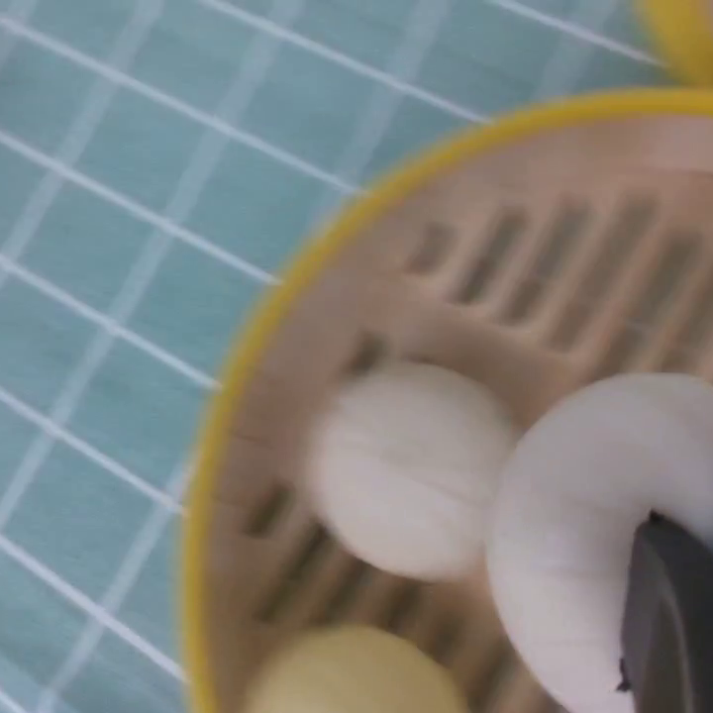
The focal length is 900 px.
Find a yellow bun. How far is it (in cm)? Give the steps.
Location: (349, 669)
Edges: (262, 669), (444, 669)
Size in the image = 444 - 262 = 182 px
True size: about 4.2 cm
Depth = focal length * true size / size in the image = 900 * 4.2 / 182 = 20.8 cm
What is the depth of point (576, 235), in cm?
24.8
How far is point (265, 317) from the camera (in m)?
0.223
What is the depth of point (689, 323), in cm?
23.9
